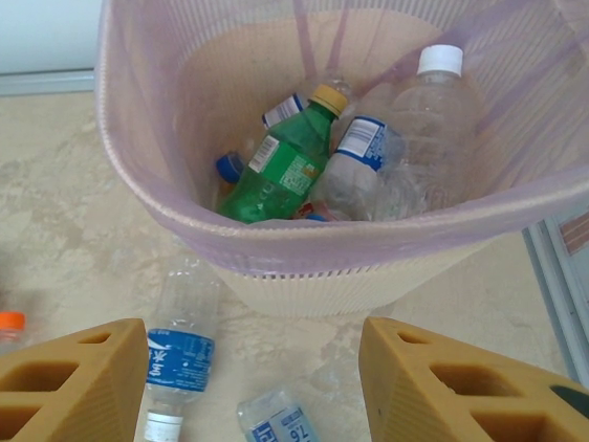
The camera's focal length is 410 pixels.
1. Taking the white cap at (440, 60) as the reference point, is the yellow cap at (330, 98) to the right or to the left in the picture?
Left
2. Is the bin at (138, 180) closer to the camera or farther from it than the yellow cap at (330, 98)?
Closer
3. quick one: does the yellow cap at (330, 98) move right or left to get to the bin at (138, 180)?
Left
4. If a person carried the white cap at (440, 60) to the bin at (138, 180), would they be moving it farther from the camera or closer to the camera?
Closer
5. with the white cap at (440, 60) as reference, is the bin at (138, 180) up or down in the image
Down
